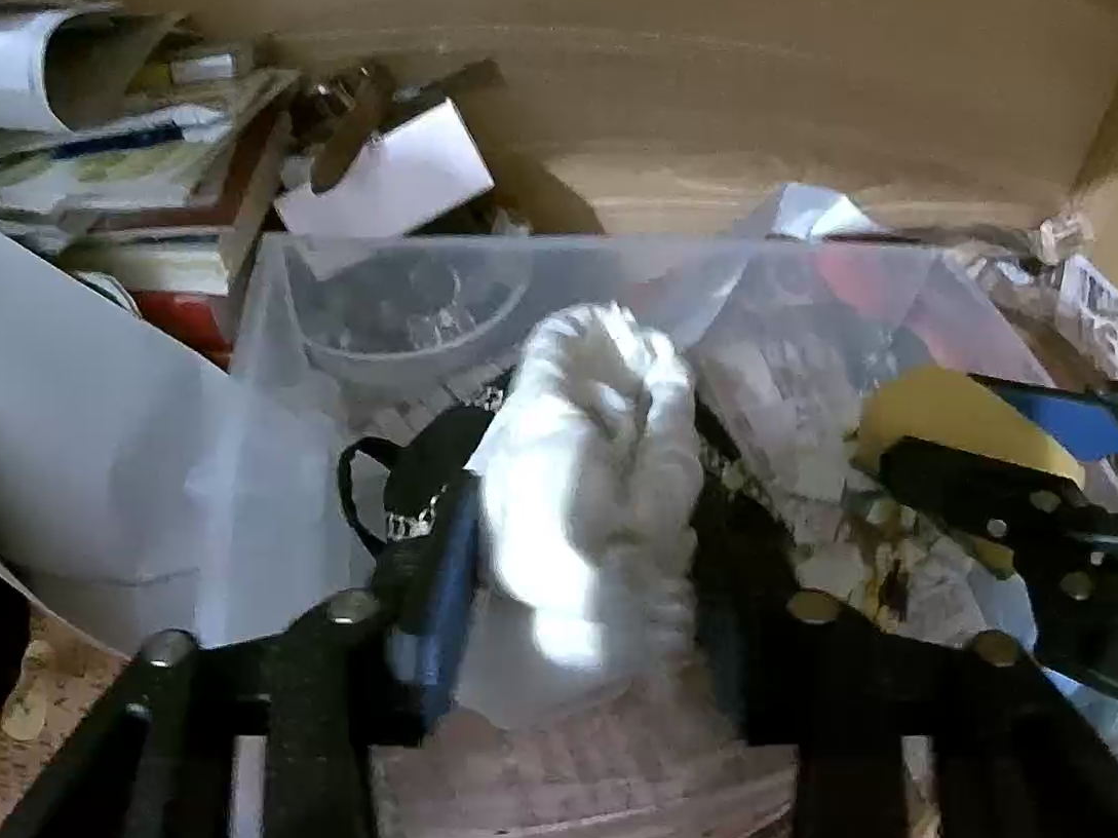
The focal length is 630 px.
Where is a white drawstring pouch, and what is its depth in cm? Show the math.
Pixel: (586, 460)
Edges: (484, 512), (689, 524)
Span in the image = √((689 − 484)² + (524 − 512)²) = 205 px
True span ≈ 3.5 cm
Distance = focal length × true span ÷ span in the image = 630 × 3.5 ÷ 205 = 10.8 cm
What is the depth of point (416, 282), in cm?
20.6
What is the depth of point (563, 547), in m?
0.097
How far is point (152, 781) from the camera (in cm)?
4.1
